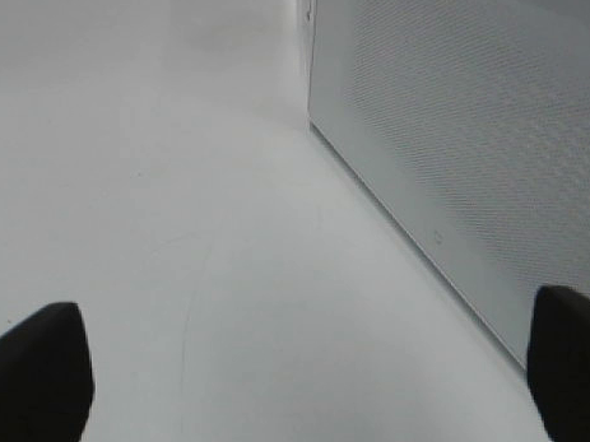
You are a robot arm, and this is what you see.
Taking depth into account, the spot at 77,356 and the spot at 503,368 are 13.2 inches apart.
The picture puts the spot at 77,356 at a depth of 4.6 inches.
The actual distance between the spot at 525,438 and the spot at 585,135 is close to 7.2 inches.
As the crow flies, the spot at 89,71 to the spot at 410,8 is 13.4 inches.
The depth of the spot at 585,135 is 11.5 inches.
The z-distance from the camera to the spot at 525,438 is 14.5 inches.
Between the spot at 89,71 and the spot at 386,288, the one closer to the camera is the spot at 386,288.
